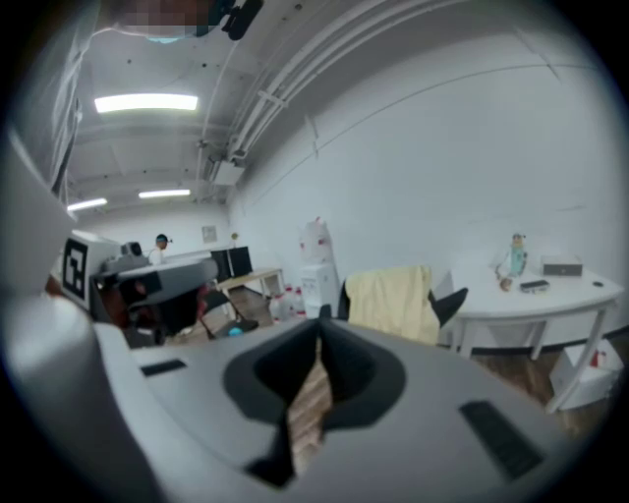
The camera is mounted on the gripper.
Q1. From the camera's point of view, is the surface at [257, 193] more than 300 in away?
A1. No

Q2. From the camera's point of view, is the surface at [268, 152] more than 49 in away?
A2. Yes

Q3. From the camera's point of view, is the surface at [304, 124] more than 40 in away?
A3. Yes

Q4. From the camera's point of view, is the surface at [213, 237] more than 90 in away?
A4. Yes

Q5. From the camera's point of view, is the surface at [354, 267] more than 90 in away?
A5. No

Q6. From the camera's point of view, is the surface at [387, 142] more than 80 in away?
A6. No

